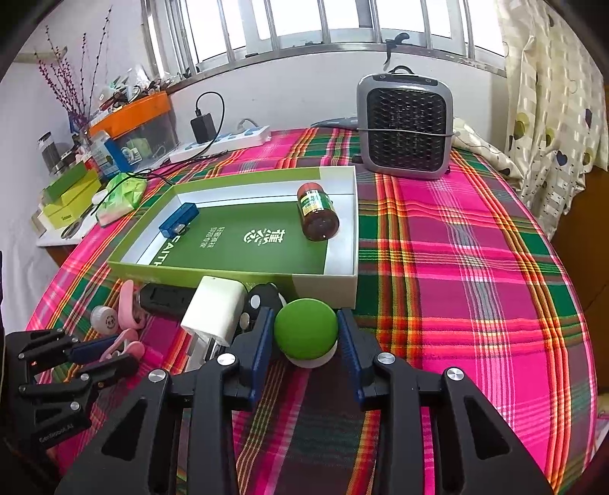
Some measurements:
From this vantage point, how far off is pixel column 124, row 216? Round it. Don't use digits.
thirty-three centimetres
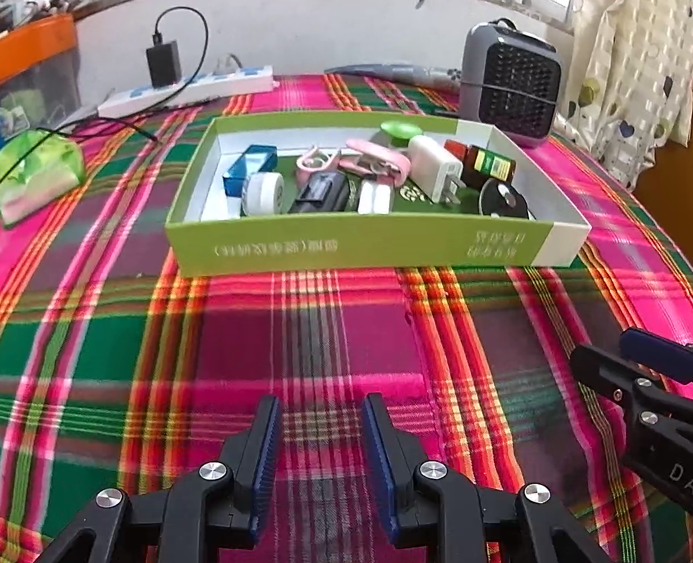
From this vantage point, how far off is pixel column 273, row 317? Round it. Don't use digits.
sixteen centimetres
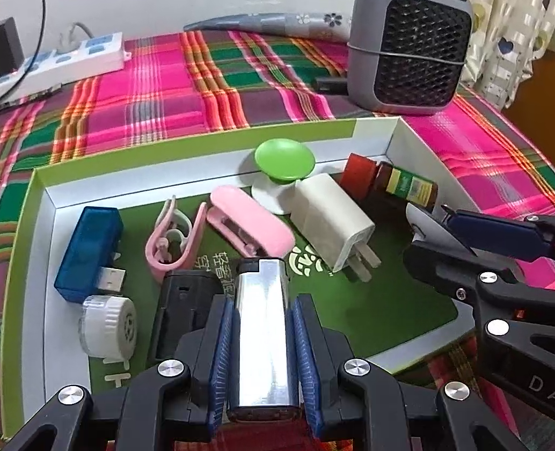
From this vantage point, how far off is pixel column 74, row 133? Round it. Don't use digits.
twenty-two centimetres
